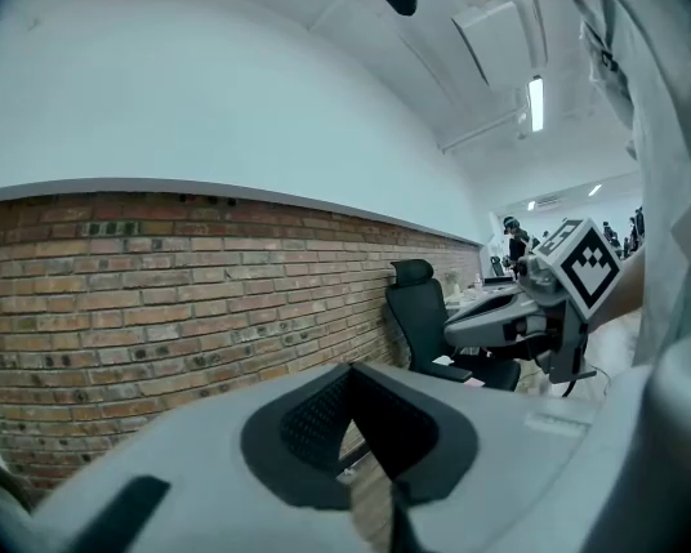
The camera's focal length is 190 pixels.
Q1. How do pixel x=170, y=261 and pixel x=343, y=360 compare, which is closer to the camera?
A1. Pixel x=170, y=261 is in front.

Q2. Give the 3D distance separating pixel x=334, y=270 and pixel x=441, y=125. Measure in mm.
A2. I get 2723 mm.

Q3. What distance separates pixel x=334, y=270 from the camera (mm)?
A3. Looks like 994 mm.

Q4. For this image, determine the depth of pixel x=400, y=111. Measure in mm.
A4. Looks like 1582 mm.

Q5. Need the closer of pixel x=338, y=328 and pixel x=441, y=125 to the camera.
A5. Pixel x=338, y=328, I think.

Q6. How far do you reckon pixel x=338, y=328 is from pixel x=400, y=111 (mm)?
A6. Approximately 2133 mm.

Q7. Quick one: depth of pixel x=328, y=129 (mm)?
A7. 884 mm, roughly.

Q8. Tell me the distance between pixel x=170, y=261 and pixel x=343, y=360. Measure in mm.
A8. 878 mm or so.

